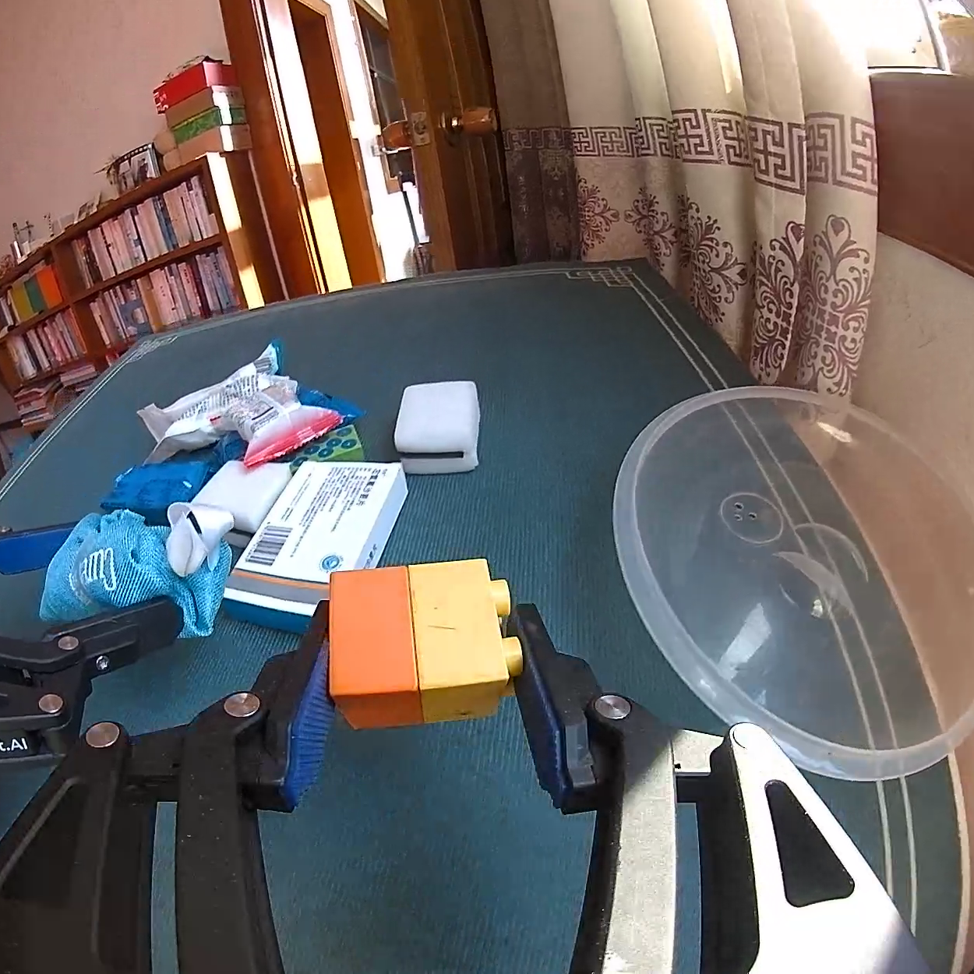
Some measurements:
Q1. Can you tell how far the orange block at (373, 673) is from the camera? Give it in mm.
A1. Its depth is about 96 mm.

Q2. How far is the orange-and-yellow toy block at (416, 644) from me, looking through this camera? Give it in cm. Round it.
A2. Around 10 cm.

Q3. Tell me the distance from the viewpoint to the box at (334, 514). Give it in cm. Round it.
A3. I'd estimate 24 cm.

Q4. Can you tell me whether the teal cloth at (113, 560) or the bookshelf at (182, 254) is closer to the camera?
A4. Going with the teal cloth.

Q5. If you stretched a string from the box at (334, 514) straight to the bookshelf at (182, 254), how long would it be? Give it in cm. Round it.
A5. About 146 cm.

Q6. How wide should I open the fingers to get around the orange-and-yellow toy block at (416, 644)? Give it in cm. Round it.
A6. Just about 4 cm.

